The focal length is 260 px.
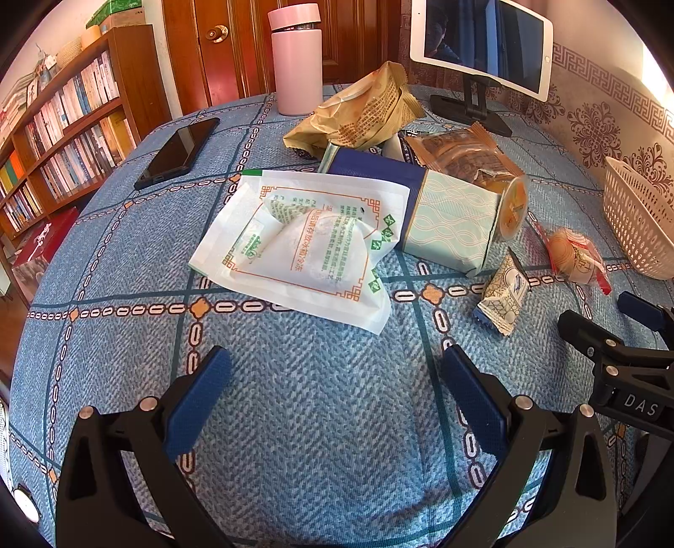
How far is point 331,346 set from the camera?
0.377 ft

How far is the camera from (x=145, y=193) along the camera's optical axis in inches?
8.09

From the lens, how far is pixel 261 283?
0.127m

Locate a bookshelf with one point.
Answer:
[58,135]

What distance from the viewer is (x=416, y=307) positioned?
12.5 centimetres

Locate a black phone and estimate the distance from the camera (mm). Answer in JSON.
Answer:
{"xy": [179, 152], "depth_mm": 239}

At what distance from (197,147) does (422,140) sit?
24.0 cm

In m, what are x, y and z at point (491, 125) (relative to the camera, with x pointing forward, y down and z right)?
(0.297, -0.235, 0.245)

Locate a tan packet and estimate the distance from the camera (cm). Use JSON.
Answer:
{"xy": [362, 113], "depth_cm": 14.6}

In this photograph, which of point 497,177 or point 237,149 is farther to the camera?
point 237,149

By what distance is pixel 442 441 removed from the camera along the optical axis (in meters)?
0.086

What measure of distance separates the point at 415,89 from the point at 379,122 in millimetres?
389

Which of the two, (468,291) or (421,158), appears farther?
(421,158)

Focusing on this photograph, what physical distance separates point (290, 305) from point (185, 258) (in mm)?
85

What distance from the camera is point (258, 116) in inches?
12.08

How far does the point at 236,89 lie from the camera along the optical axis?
27.65 inches

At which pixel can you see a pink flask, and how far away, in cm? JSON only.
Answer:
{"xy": [297, 58], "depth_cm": 23.3}

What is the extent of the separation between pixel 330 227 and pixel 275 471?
11.3 centimetres

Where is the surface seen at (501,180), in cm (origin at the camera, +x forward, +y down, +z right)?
(14.2, -6.6, 11.4)

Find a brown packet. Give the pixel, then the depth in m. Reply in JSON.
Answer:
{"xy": [458, 155], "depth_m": 0.155}

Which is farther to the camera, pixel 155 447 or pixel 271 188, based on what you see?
pixel 271 188

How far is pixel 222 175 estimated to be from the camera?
0.207 m
